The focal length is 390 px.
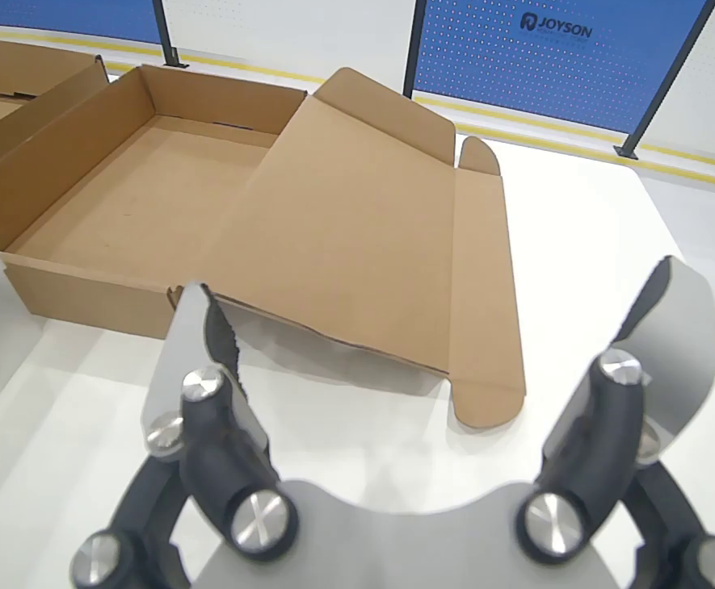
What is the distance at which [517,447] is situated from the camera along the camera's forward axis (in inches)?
10.86

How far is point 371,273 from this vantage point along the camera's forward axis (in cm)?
33.3

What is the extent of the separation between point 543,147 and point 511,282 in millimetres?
2118

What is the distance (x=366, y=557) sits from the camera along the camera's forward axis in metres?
0.06

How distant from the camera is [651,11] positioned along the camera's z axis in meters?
1.61

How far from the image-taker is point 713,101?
1812 mm

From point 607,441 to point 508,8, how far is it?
241.9 cm

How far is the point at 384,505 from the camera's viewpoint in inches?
9.96

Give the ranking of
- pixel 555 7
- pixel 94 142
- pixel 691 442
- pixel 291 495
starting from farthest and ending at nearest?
pixel 555 7 → pixel 94 142 → pixel 691 442 → pixel 291 495

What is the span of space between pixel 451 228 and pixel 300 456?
26.4cm

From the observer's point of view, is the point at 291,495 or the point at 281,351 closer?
the point at 291,495

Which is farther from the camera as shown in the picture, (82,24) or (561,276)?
(82,24)

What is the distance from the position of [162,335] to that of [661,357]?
318mm

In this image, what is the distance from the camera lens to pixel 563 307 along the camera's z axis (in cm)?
35.7

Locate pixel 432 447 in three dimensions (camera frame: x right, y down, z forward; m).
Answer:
(0.054, 0.108, 0.276)

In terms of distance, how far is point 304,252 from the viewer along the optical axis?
1.052 feet

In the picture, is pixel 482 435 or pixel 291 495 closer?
pixel 291 495

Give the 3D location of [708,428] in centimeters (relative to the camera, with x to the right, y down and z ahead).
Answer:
(28.8, 11.4, 28.2)

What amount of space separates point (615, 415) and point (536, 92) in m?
2.57

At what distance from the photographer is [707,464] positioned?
0.26 meters

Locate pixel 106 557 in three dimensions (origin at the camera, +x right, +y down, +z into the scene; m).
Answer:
(-0.042, 0.044, 0.071)

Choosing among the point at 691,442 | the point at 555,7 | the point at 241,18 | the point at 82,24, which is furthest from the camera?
the point at 82,24

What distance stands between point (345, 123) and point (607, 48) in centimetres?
222.4
